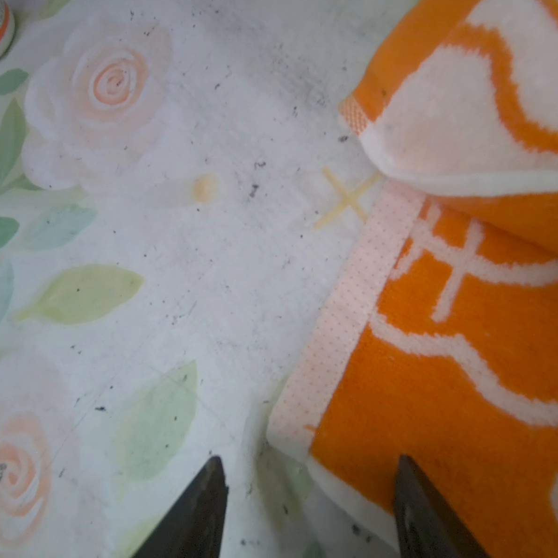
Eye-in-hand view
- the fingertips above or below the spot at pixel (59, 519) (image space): above
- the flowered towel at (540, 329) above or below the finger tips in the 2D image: above
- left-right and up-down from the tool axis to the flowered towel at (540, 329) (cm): 7.4 right; 3.4 up
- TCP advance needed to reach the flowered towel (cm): 2.0
